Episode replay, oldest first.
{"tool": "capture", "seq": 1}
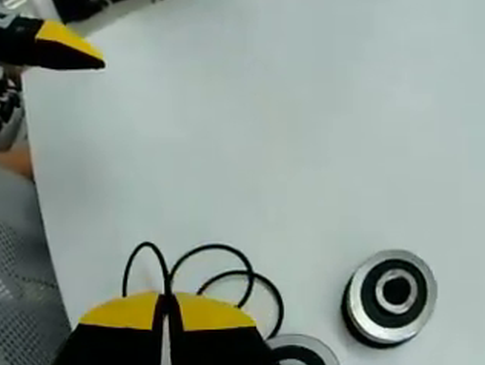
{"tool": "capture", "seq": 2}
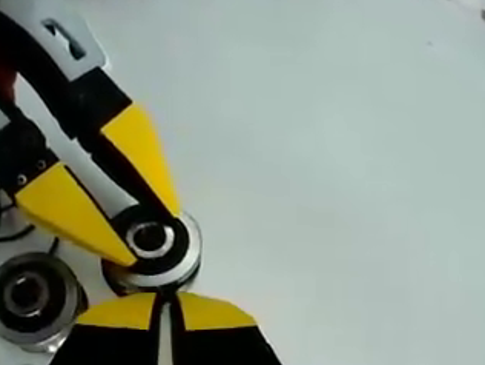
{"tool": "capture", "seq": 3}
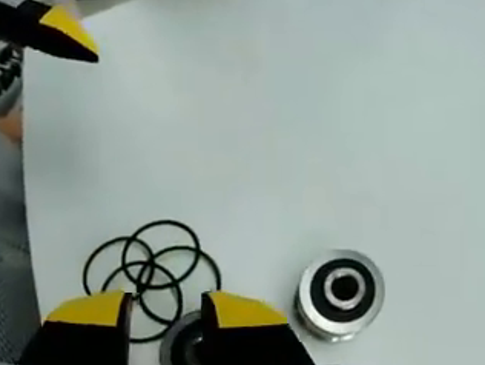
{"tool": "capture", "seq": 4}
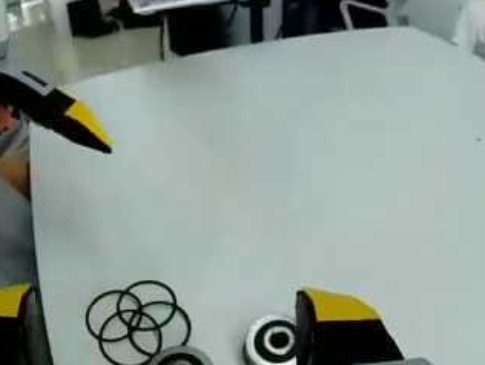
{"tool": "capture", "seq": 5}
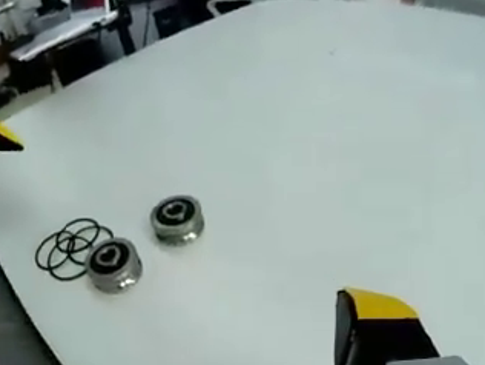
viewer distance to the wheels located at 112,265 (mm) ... 211
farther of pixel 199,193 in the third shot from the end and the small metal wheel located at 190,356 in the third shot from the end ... pixel 199,193 in the third shot from the end
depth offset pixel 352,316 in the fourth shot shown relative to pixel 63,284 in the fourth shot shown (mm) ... -134
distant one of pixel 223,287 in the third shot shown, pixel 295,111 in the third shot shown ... pixel 295,111 in the third shot shown
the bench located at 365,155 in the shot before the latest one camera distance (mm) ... 378
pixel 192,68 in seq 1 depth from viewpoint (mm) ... 298
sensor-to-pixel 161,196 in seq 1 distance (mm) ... 201
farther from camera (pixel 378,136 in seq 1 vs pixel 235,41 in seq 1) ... pixel 235,41 in seq 1
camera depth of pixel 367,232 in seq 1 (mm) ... 166
